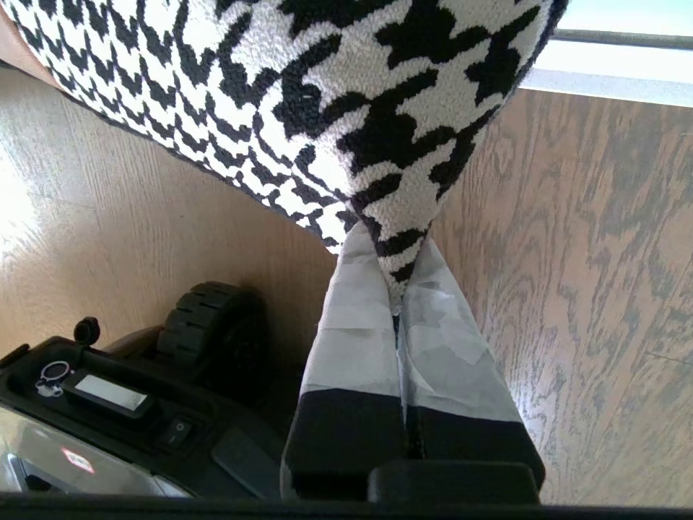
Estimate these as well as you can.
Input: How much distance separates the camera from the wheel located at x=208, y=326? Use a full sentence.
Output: The wheel located at x=208, y=326 is at a depth of 0.476 m.
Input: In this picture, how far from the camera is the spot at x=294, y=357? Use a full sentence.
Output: The spot at x=294, y=357 lies at roughly 0.583 m from the camera.
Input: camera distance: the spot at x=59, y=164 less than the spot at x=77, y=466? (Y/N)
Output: N
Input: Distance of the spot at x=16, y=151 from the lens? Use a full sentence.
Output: The scene depth at the spot at x=16, y=151 is 0.580 m.
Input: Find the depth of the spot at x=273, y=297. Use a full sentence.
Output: Measured from the camera, the spot at x=273, y=297 is 0.542 m away.
